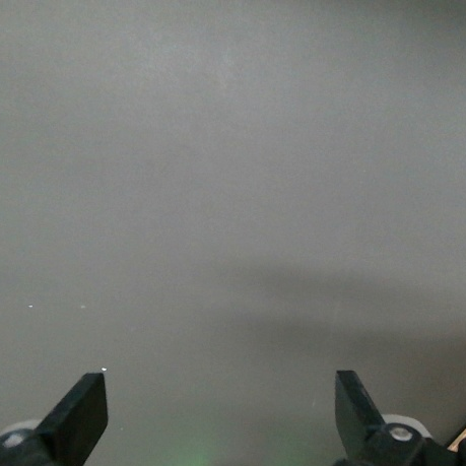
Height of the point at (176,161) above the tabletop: 0.0 centimeters
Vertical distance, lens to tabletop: 55.4 centimeters
